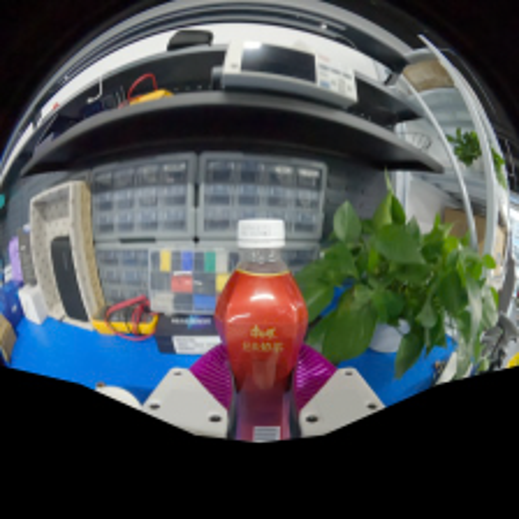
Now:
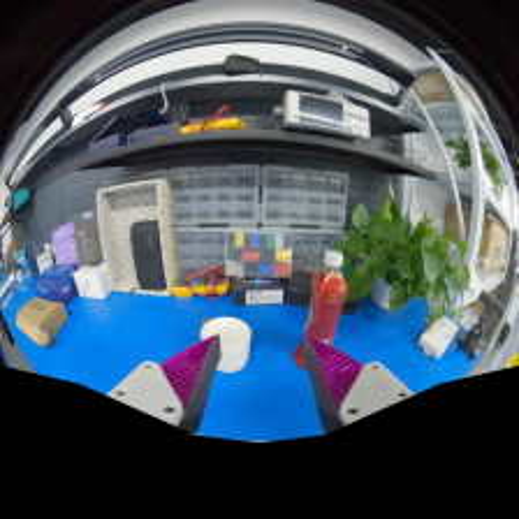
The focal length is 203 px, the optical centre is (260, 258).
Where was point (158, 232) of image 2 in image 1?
[70, 250]
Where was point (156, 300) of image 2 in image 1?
[81, 332]
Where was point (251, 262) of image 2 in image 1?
[183, 294]
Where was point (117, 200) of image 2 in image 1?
[47, 210]
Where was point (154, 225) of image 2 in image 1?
[66, 241]
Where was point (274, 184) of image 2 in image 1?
[216, 179]
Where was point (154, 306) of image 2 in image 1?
[75, 342]
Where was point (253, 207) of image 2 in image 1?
[186, 213]
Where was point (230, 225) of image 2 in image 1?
[157, 240]
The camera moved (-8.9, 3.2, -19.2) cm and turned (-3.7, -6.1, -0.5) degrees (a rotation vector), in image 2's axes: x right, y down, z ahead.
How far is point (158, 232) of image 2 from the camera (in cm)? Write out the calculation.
Same point in image 1: (70, 250)
Lens distortion: too large to triangulate
Depth ≈ 51.9 cm
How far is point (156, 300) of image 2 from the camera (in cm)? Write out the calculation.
Same point in image 1: (81, 332)
Lens distortion: too large to triangulate
Depth ≈ 55.8 cm
